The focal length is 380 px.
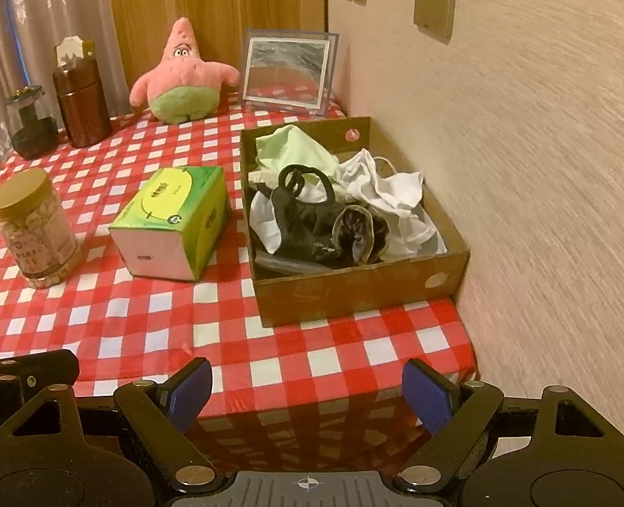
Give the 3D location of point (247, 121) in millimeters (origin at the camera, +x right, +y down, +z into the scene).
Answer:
(-131, -274, 755)

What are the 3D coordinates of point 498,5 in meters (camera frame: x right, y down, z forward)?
(0.146, -0.196, 0.230)

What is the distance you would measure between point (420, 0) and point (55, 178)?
28.30 inches

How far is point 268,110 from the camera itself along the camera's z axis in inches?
30.91

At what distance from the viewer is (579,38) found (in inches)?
6.35

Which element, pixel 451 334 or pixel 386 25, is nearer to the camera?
pixel 451 334

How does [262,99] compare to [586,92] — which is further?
[262,99]

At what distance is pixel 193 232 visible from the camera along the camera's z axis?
396 mm

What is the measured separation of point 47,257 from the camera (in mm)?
412

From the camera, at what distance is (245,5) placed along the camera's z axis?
748mm

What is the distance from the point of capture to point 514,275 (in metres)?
0.284

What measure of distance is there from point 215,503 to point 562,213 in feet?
0.841

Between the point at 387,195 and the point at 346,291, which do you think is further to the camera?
the point at 387,195

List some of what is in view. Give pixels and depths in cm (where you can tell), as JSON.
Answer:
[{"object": "pink plush starfish", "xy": [183, 76], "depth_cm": 70.0}, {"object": "pale green cloth", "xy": [293, 148], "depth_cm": 50.1}, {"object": "dark glass jar", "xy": [31, 130]}, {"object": "red checked tablecloth", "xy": [154, 318], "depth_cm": 38.9}, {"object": "brown canister", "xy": [80, 102], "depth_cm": 68.1}, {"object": "cardboard box", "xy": [350, 300], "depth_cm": 37.1}]

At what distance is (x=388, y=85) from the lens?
0.514 metres

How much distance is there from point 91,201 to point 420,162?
52.7cm

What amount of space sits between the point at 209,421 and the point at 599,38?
0.407 meters

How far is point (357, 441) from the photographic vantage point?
36.8 cm
